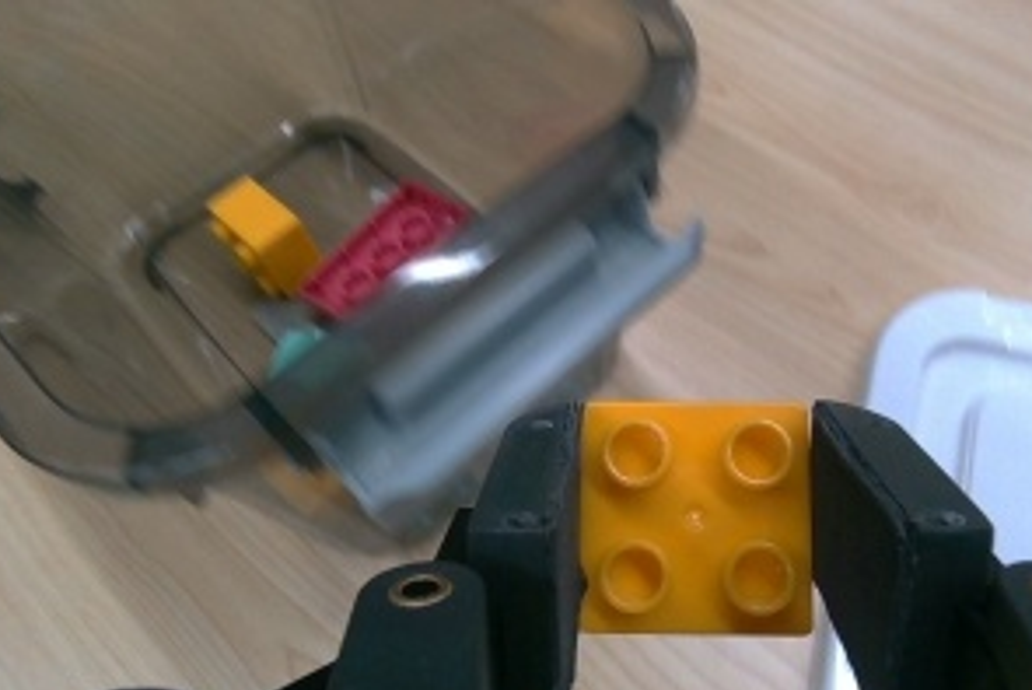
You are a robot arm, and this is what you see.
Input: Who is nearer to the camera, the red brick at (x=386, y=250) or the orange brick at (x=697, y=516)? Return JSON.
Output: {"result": "orange brick"}
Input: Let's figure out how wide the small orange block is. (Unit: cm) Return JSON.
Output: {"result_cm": 2.7}
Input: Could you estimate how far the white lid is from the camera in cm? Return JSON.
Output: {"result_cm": 24.7}
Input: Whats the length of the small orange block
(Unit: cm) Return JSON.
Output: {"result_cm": 4.2}
